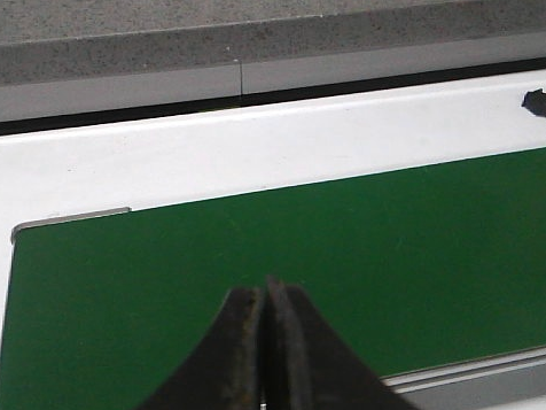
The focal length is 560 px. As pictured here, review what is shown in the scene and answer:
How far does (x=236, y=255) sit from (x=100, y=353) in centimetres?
10.0

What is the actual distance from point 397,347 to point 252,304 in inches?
9.11

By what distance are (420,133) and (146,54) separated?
0.882 feet

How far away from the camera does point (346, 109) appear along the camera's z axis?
57.1cm

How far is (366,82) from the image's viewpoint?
0.594 meters

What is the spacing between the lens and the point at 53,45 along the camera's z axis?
48.3 centimetres

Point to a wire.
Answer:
(545, 103)

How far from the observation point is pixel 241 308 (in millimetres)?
106

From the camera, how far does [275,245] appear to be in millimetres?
367

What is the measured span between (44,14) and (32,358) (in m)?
0.333

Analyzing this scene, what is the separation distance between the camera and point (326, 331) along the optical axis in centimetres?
9.6

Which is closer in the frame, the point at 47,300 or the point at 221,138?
the point at 47,300

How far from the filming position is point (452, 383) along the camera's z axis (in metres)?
0.329

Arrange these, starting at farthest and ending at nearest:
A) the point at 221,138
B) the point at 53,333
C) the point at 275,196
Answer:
the point at 221,138, the point at 275,196, the point at 53,333

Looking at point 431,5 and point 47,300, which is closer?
point 47,300

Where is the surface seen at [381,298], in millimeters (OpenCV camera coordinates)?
(65, 56, 340)

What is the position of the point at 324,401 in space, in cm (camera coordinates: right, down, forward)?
(0.6, 2.5, 7.2)

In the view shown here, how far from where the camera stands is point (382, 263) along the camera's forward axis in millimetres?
357
